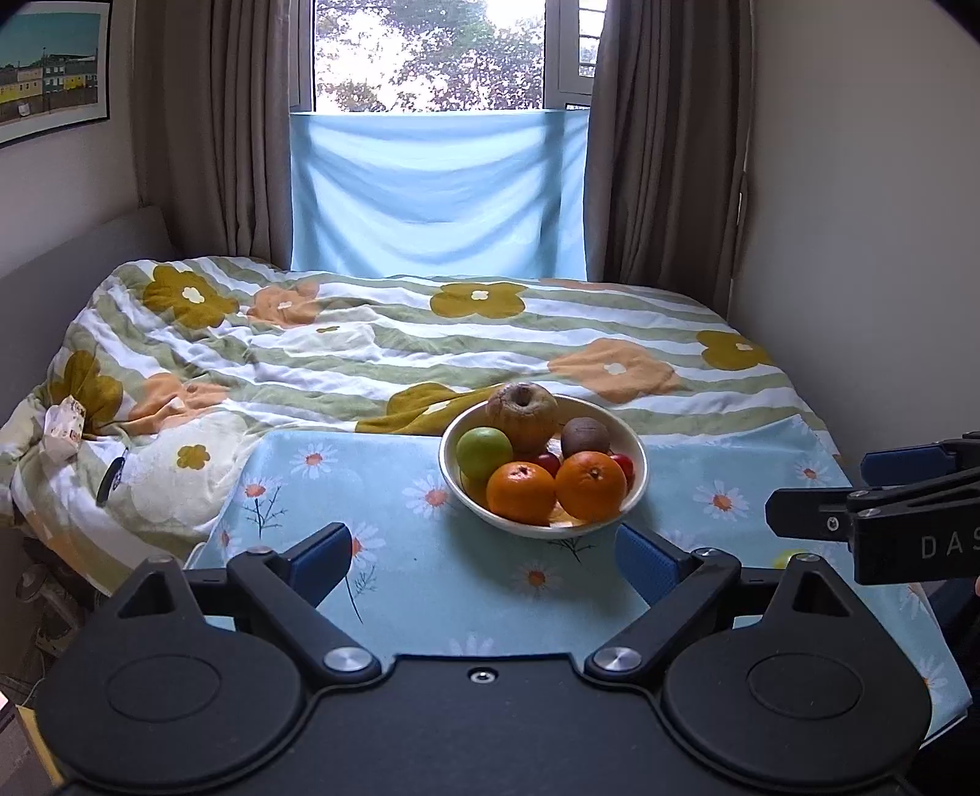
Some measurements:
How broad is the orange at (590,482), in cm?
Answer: ~5.7 cm
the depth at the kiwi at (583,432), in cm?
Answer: ~44.0 cm
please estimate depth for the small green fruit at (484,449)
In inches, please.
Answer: ~16.1 in
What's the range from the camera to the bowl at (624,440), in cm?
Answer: ~45.4 cm
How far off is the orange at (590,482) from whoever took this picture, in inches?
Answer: ~13.5 in
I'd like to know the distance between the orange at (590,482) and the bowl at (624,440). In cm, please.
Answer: ~13.0 cm
